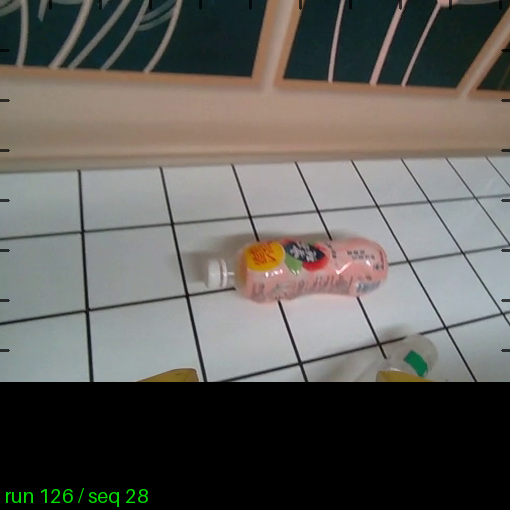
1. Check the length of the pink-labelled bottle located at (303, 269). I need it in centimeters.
20.3
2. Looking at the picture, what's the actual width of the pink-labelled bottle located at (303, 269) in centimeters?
6.3
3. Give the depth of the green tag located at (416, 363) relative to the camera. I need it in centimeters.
40.1
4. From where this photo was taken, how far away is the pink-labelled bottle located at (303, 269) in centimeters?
41.8
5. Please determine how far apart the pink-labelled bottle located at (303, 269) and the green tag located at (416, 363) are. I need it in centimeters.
14.8
